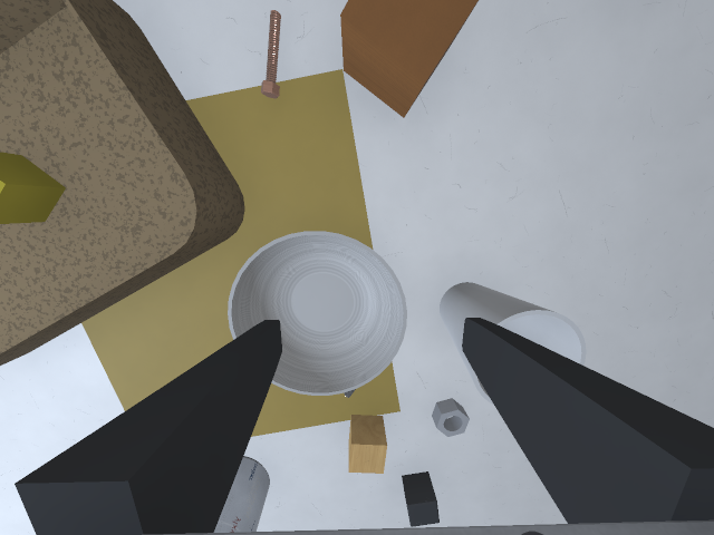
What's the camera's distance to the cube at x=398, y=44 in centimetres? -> 14.8 centimeters
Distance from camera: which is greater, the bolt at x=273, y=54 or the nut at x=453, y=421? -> The nut
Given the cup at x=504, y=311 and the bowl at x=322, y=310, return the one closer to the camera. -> The cup
